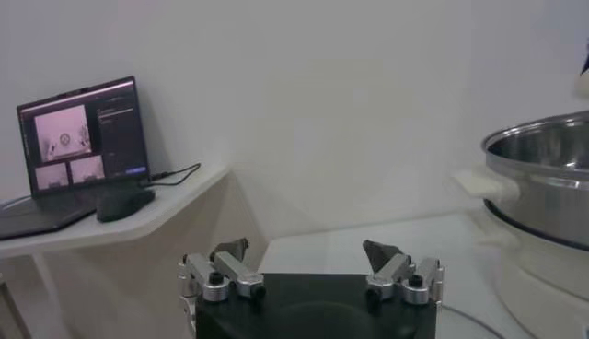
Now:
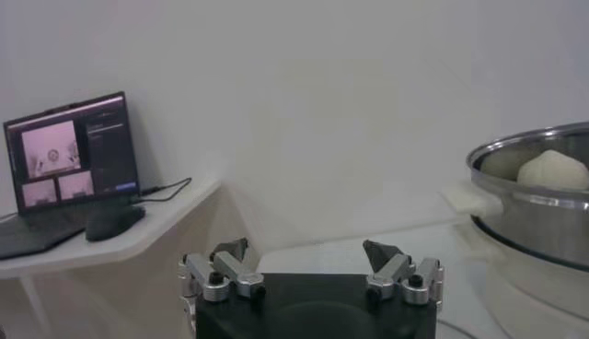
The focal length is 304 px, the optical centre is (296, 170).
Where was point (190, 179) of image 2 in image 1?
[198, 165]
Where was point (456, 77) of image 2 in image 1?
[471, 62]
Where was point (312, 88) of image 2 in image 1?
[322, 73]
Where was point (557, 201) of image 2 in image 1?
[577, 183]
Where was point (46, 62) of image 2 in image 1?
[57, 46]
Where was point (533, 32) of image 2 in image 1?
[555, 14]
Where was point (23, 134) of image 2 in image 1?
[36, 118]
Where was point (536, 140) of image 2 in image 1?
[556, 126]
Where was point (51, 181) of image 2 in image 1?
[63, 164]
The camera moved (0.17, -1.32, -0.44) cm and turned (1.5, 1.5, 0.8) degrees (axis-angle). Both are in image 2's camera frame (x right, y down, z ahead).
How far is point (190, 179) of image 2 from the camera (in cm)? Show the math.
Same point in image 1: (198, 165)
Lens distortion: small
Corrected for the turn = (198, 165) rotated by (-1.5, -1.5, -0.8) degrees = (189, 174)
Disparity in y = 174 − 179 = -5 px, too small to triangulate
Depth by eye ≈ 75.2 cm
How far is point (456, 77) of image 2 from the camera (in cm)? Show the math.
Same point in image 1: (471, 62)
Lens distortion: small
Corrected for the turn = (471, 62) rotated by (-1.5, -1.5, -0.8) degrees = (458, 70)
Disparity in y = 70 − 77 = -7 px, too small to triangulate
Depth by eye ≈ 61.9 cm
